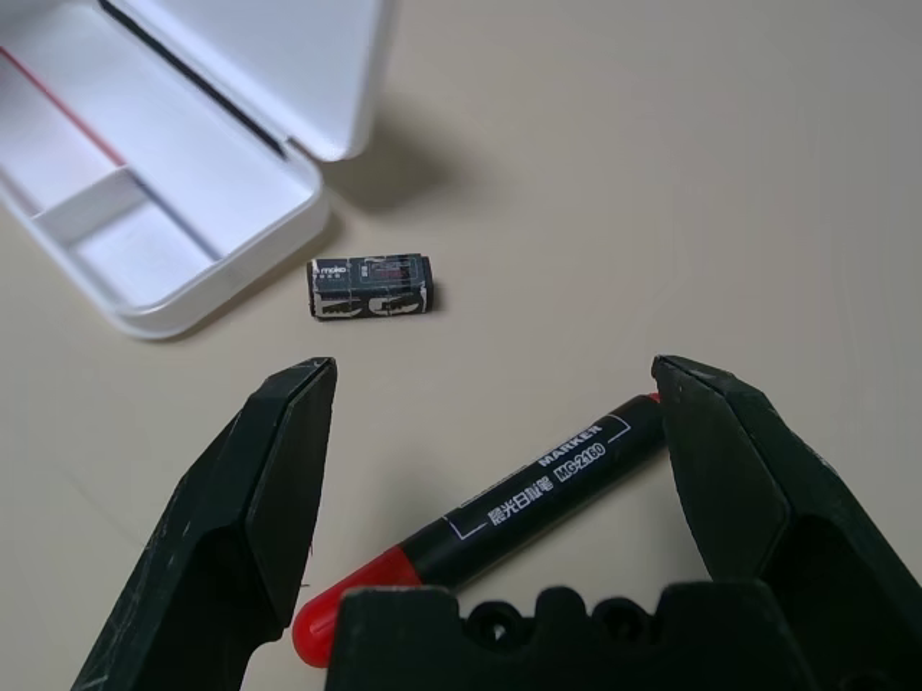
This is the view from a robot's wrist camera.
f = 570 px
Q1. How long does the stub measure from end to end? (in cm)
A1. 4.1 cm

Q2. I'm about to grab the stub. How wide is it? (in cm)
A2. 2.0 cm

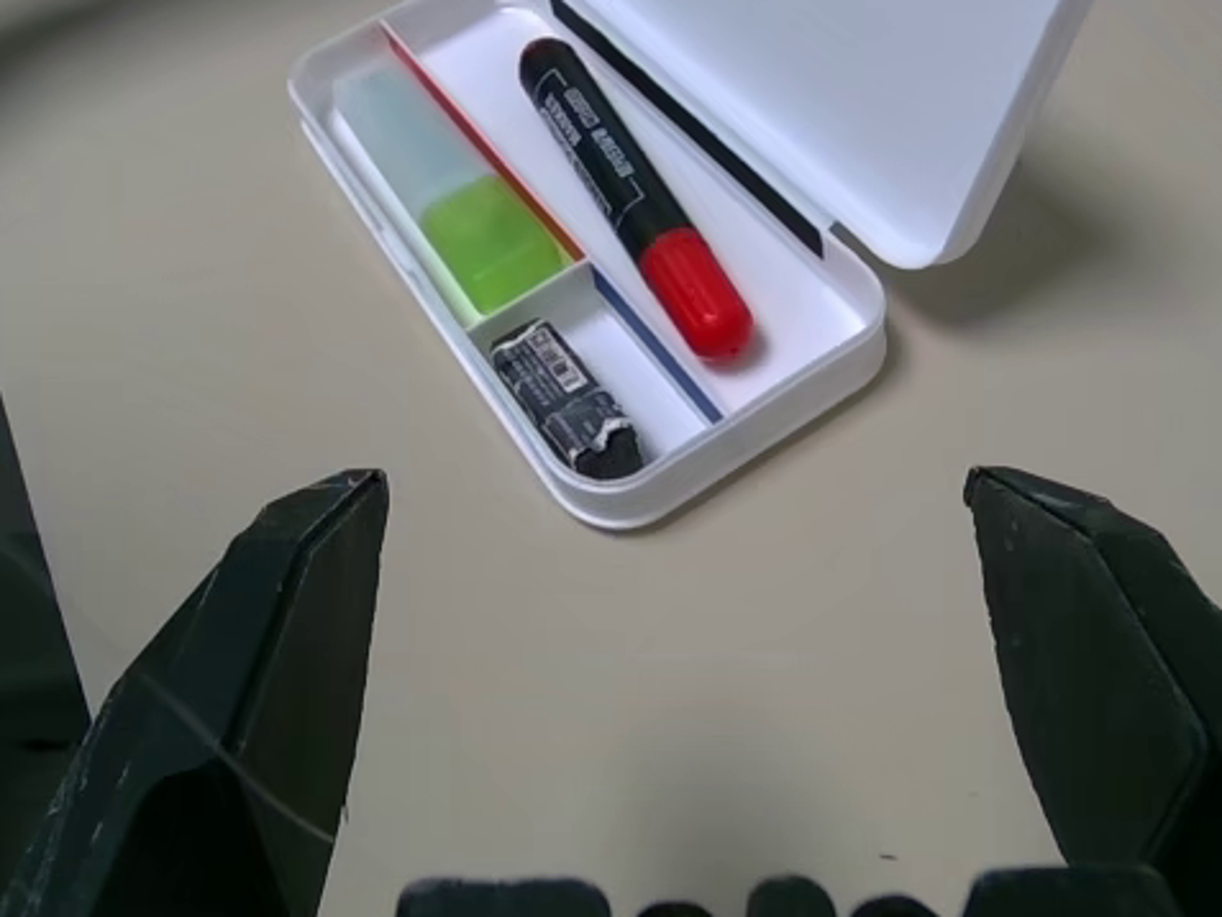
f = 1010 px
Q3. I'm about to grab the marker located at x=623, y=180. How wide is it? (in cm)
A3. 1.6 cm

